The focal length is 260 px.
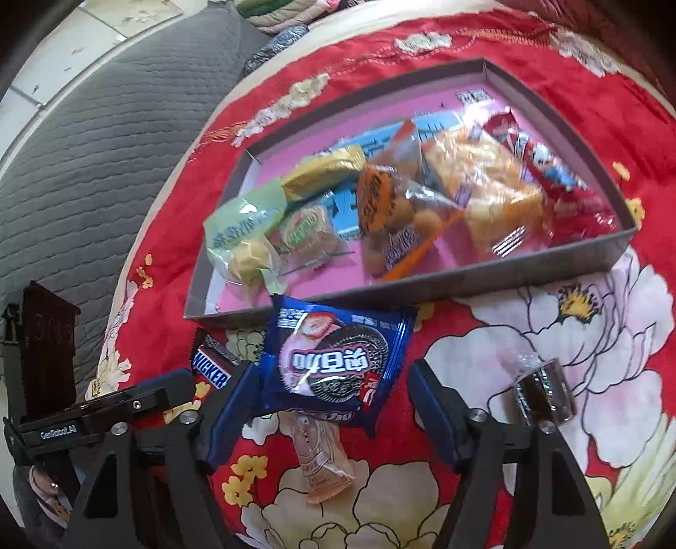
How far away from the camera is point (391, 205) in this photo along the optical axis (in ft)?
0.383

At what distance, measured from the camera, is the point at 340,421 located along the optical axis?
115mm

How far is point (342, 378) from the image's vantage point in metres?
0.109

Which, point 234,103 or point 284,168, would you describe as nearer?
point 284,168

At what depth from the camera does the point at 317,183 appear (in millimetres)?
185

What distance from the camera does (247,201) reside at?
18.9 centimetres

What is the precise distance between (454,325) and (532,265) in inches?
1.91

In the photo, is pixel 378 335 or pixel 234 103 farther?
pixel 234 103

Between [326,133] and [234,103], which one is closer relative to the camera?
[326,133]

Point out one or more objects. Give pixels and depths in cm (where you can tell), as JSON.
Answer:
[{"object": "tray", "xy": [464, 282], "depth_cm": 10.5}, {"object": "dark wrapped candy", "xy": [545, 397], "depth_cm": 7.0}, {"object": "blue Oreo pack", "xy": [334, 354], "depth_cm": 11.2}, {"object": "grey quilted cover", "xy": [105, 147]}, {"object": "green pack", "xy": [240, 227], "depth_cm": 18.5}, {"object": "clear pink-wrapped stick", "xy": [320, 460]}]

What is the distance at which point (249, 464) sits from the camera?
5.50 inches

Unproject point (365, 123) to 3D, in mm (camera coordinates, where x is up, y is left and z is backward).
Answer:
(173, -31, -217)

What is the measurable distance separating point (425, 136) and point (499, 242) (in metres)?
0.128

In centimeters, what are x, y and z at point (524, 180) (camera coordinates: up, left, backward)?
(5.5, -9.0, -9.0)

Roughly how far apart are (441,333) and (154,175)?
828 mm

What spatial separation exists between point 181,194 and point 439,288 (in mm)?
490

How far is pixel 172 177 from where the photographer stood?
1.825 feet

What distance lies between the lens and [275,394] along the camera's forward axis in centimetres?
10.5
